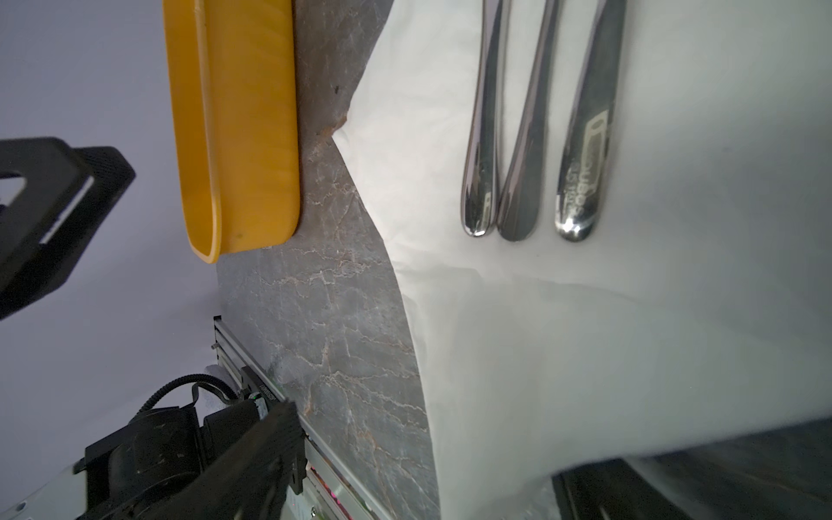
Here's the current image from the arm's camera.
> Q: Based on the wrist camera image, which vertical direction must the end effector shift to point directly at the thin white paper napkin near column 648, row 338?
up
> Q: Based on the wrist camera image, which vertical direction must the end effector shift to point directly at the yellow tub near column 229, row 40?
up
> Along the approach axis only, how far from the fingertips to the yellow tub (millimetres)?
about 158 mm
> Gripper needs to go left or right to reach the thin white paper napkin?
right
